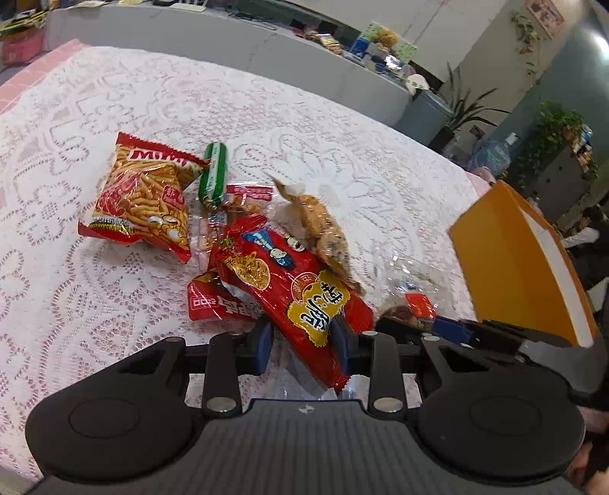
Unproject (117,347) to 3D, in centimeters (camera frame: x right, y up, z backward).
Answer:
(-11.2, -5.5, -13.6)

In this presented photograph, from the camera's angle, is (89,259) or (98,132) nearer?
(89,259)

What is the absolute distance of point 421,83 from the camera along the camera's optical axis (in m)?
1.44

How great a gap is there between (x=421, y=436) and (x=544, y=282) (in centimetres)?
27.9

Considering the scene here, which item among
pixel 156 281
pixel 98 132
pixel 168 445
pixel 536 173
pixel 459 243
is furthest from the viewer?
pixel 536 173

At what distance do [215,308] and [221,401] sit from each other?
0.10m

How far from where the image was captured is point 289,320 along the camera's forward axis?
14.8cm

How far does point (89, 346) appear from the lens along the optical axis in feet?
0.42

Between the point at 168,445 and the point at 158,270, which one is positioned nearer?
the point at 168,445

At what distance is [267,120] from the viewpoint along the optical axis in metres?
0.34

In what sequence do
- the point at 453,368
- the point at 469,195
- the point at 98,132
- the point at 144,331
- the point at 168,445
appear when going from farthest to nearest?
1. the point at 469,195
2. the point at 98,132
3. the point at 144,331
4. the point at 453,368
5. the point at 168,445

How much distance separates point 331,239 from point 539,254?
23.7cm

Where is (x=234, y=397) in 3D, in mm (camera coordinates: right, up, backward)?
(-18, -36, -65)

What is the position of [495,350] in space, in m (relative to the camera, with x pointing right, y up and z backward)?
(0.139, -0.070, -0.166)

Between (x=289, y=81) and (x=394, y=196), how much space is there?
1.40 m

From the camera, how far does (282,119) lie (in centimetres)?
35.9

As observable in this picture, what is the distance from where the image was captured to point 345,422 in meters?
0.06

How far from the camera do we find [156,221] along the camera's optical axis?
0.529 feet

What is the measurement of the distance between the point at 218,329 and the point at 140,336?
5.1cm

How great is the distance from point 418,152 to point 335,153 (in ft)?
0.84

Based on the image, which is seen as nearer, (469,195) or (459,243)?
(459,243)

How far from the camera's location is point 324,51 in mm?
1254

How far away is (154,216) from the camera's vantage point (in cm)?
16.1
